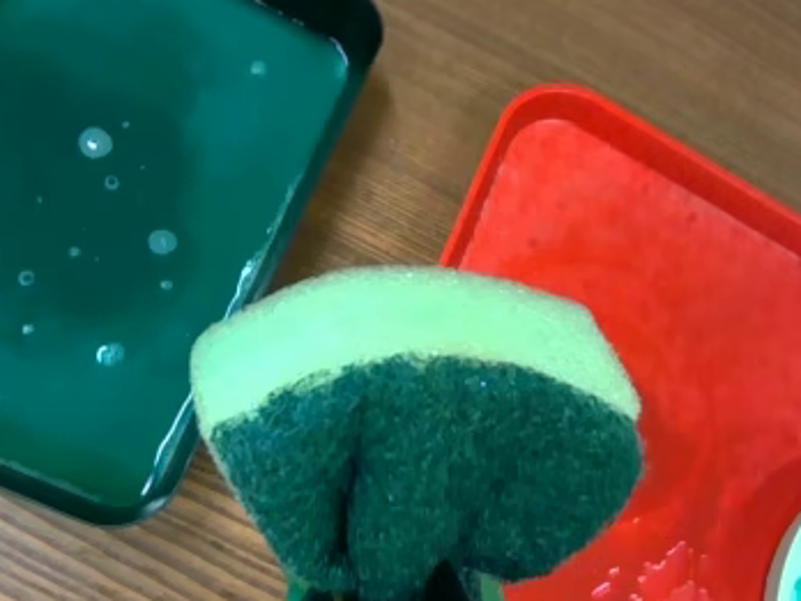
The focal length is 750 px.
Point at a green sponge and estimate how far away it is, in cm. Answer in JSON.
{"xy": [417, 404], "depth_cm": 7.5}
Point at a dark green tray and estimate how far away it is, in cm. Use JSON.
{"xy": [12, 208], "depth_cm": 32.4}
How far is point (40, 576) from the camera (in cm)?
29.9
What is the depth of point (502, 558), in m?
0.091
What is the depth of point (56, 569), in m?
0.301
